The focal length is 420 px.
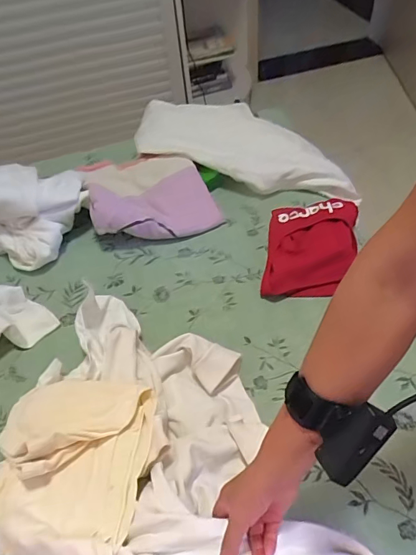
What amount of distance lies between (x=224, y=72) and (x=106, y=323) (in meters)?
2.023

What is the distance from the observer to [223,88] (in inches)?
93.48

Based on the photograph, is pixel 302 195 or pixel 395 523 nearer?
pixel 395 523

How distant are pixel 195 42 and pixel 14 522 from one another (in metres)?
2.239

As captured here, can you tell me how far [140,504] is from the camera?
508mm

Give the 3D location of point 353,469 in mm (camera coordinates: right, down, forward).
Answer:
(122, 161, 351)

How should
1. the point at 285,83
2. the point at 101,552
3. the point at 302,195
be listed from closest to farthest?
1. the point at 101,552
2. the point at 302,195
3. the point at 285,83

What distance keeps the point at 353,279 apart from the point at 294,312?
0.447 m

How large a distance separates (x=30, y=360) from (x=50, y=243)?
0.822 ft

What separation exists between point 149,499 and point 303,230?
1.851ft

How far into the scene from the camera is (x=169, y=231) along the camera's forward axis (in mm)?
901

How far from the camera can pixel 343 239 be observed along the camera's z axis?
2.668 ft

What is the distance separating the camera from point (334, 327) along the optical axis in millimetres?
375

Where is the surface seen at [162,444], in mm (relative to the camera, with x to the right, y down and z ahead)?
(-58, 213, 532)

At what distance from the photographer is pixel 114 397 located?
60.1 centimetres

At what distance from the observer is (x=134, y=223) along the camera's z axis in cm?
86.6

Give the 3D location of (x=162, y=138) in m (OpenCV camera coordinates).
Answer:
(-0.119, -0.366, 1.096)

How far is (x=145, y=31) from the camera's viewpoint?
61.28 inches

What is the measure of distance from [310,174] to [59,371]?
0.679 m

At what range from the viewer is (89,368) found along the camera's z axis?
26.76 inches

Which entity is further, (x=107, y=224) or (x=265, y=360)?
(x=107, y=224)

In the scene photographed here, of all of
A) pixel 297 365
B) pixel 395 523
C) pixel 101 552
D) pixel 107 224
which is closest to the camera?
pixel 101 552

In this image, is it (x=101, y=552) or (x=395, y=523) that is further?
(x=395, y=523)
